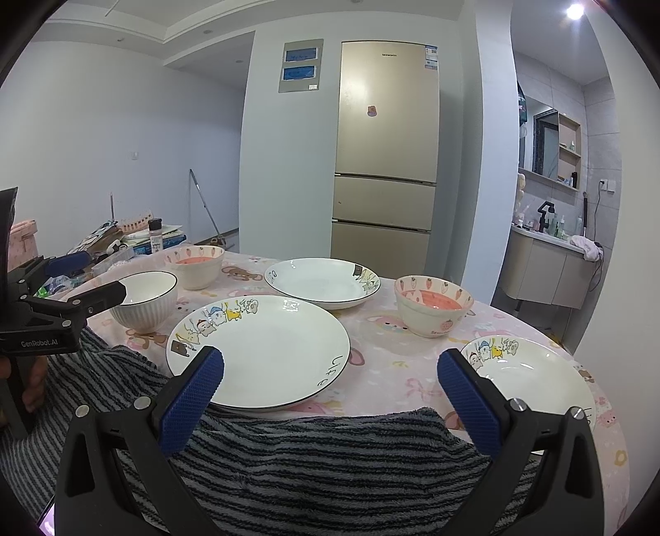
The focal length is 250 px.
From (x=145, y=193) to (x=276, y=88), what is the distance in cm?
178.1

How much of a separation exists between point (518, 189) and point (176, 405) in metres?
1.616

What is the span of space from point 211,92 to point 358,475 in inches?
154.67

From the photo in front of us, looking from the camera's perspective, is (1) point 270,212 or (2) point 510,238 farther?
(1) point 270,212

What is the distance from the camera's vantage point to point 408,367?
0.907 feet

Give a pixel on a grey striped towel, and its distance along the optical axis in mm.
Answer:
(330, 466), 116 mm

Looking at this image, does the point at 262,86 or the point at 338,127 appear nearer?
the point at 338,127

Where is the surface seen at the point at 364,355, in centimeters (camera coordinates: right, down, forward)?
(4.4, 9.7, 29.7)

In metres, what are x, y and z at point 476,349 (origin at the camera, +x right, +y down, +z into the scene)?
(0.186, 0.093, 0.271)

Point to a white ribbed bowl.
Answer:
(144, 299)

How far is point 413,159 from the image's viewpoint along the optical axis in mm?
1121

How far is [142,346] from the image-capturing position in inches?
9.75

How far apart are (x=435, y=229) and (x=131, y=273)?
5.887 ft

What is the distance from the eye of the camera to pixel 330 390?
0.780 feet

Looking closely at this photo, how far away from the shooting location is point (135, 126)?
170.0 cm

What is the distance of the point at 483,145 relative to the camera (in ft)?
3.423

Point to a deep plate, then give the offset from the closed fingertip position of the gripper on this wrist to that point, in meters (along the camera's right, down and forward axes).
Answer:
(322, 283), offset (-0.014, -0.021, 0.372)

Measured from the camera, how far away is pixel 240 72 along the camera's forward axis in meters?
2.409

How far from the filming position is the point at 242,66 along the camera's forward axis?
2239mm

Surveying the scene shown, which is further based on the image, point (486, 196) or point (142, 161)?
point (142, 161)
